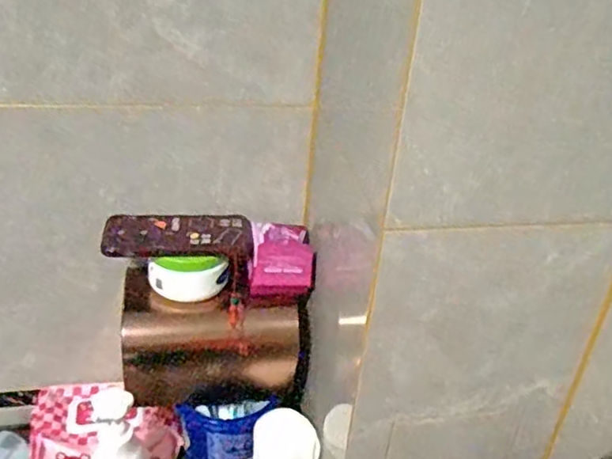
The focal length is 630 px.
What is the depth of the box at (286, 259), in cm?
74.5
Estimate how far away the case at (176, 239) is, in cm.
71.5
